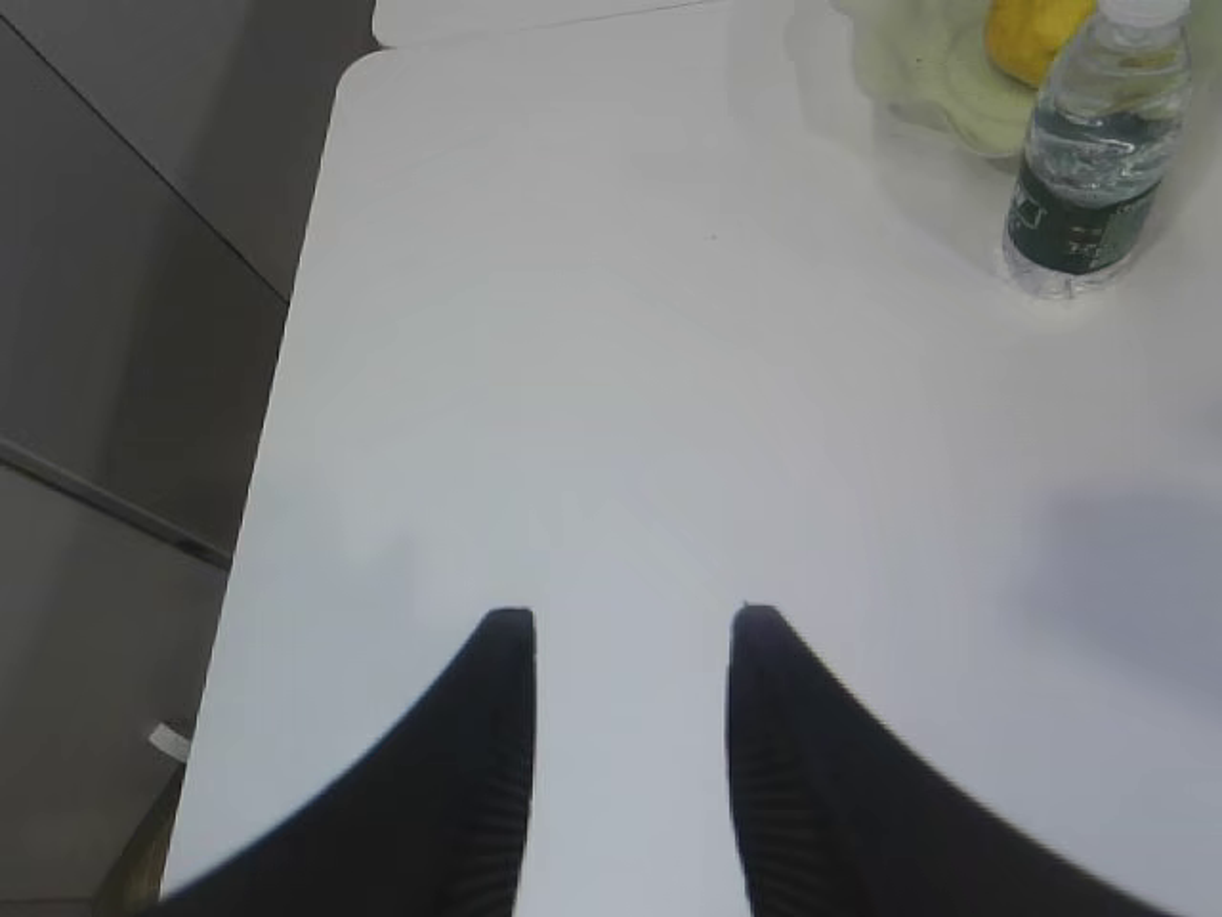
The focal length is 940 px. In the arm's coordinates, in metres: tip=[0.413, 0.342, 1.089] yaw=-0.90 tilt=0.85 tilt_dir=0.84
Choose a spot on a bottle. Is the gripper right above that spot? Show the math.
Bottle: at (1104, 128)
Going straight down, the gripper lands at: (765, 837)
Gap right in the image: about 0.158 m
Gap up in the image: about 0.256 m
Image right, in the arm's axes = (cos(yaw), sin(yaw)) = (cos(-0.90), sin(-0.90)) = (0.622, -0.783)
Image up, in the arm's axes = (-sin(yaw), cos(yaw)) = (0.783, 0.622)
Move = gap right * image right + gap up * image up = 0.158 * (0.622, -0.783) + 0.256 * (0.783, 0.622) = (0.299, 0.036) m
Target = tip + move = (0.413, 0.342) + (0.299, 0.036) = (0.712, 0.378) m
Length of the move = sqrt(0.299^2 + 0.036^2) = 0.301 m
Lined up (within 0.02 m)? 0.301 >= 0.02, so no
